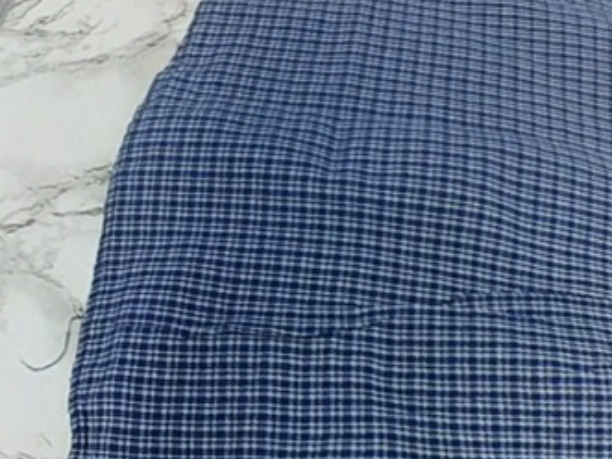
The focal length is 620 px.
Q: Quick one: depth of the spot at [313, 69]? Roughly is fine. Reply in plain English.
A: The spot at [313, 69] lies at roughly 33 cm from the camera.
Q: Quick one: depth of the spot at [198, 287]? Roughly is fine. Reply in plain English.
A: The spot at [198, 287] lies at roughly 27 cm from the camera.
Q: Quick one: depth of the cloth at [474, 326]? Roughly is fine. Reply in plain English.
A: The cloth at [474, 326] lies at roughly 26 cm from the camera.
Q: Quick one: depth of the spot at [592, 186]? Roughly is fine. Reply in plain English.
A: The spot at [592, 186] lies at roughly 29 cm from the camera.
Q: Quick one: depth of the spot at [368, 291]? Roughly is fine. Reply in plain English.
A: The spot at [368, 291] lies at roughly 27 cm from the camera.
Q: Quick one: depth of the spot at [244, 200]? Roughly is fine. Reply in plain English.
A: The spot at [244, 200] lies at roughly 29 cm from the camera.
Q: Okay, the spot at [311, 445] versus the spot at [392, 65]: which one's closer to the camera? Reply in plain English.
A: When the spot at [311, 445] and the spot at [392, 65] are compared by distance to the camera, the closer is the spot at [311, 445].
Q: Please compute the straight-line distance between the cloth at [474, 326] and the spot at [244, 200]. Roughly is fine. Reply in plain English.
A: The cloth at [474, 326] and the spot at [244, 200] sit about 12 cm from each other.
